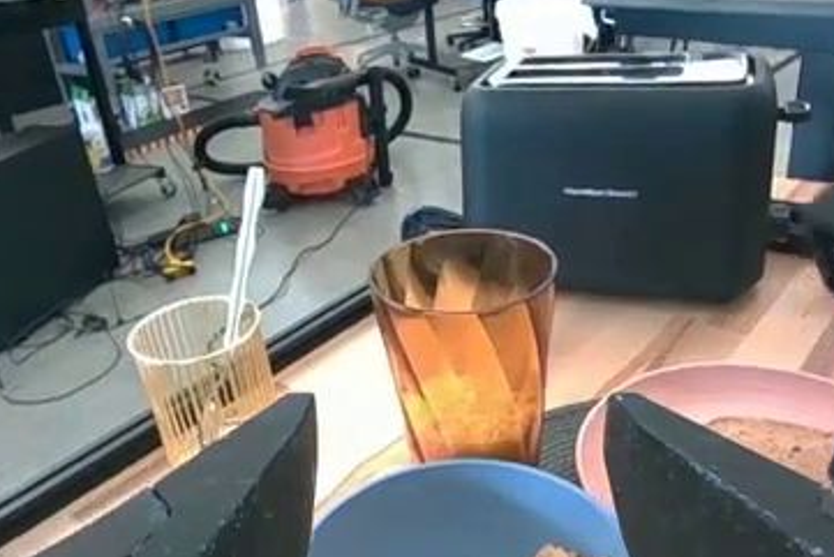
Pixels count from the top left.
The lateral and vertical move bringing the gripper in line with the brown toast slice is 22.5 centimetres to the right and 18.1 centimetres down.
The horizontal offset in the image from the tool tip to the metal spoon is 10.6 centimetres to the left.
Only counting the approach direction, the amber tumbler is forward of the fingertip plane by 21.7 centimetres.
